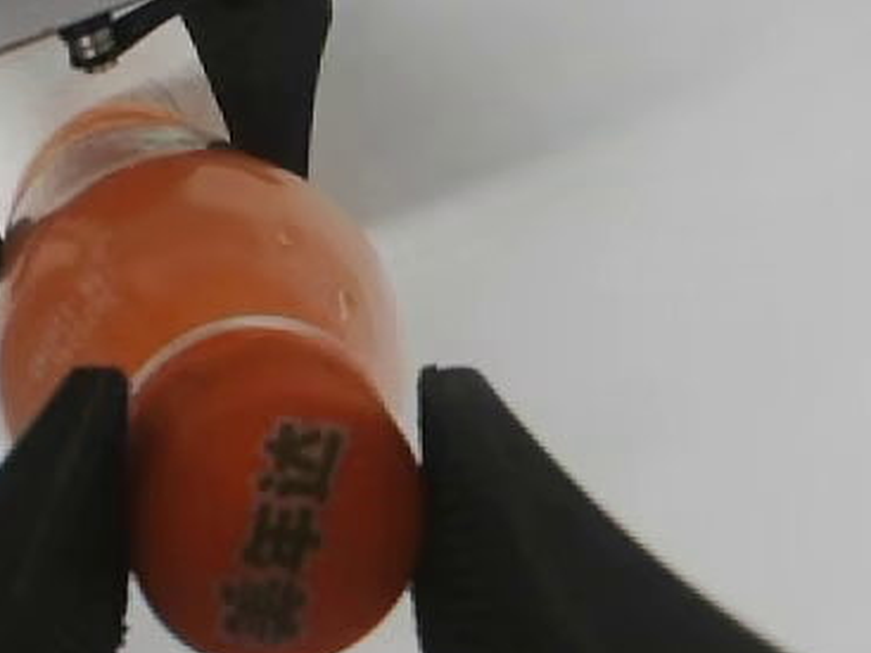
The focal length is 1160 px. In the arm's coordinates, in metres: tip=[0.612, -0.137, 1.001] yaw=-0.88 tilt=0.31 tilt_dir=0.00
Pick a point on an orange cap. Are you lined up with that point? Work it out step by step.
Orange cap: at (278, 514)
Where the gripper would land: (276, 464)
Offset right in the picture ≈ -0.002 m
Offset up in the picture ≈ 0.001 m
Picture right, in the arm's axes = (cos(yaw), sin(yaw)) = (cos(-0.88), sin(-0.88)) = (0.637, -0.771)
Picture up, in the arm's axes = (-sin(yaw), cos(yaw)) = (0.771, 0.637)
Move = offset right × picture right + offset up × picture up = -0.002 × (0.637, -0.771) + 0.001 × (0.771, 0.637) = (-0.001, 0.002) m
New position = tip + move = (0.612, -0.137) + (-0.001, 0.002) = (0.611, -0.135) m
Distance to move = √((-0.001)² + 0.002²) = 0.002 m
Lined up (within 0.02 m)? 0.002 < 0.02, so yes
